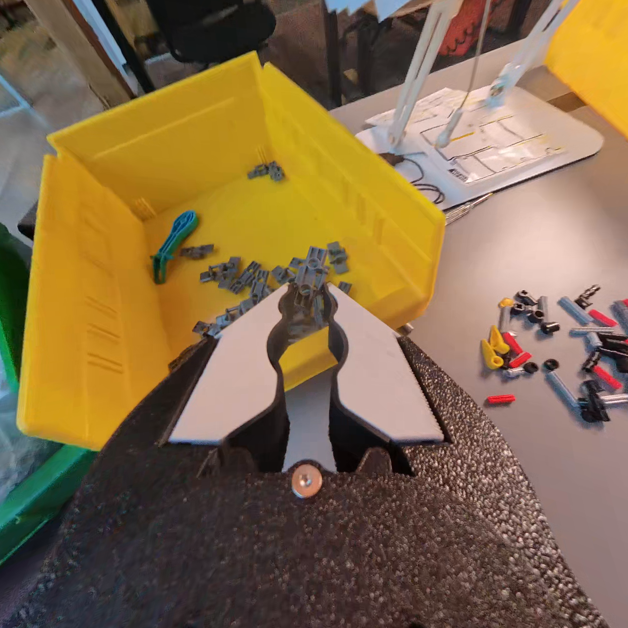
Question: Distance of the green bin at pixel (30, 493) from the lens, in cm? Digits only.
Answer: 14.8

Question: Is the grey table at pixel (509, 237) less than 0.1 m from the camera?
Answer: nope

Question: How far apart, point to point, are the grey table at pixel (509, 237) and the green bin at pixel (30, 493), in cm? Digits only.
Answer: 38.6

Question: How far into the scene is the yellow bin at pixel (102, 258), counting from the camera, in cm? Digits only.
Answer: 21.9

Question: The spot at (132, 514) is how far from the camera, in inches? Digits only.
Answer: 2.0

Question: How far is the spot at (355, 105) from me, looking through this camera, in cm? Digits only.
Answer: 37.8

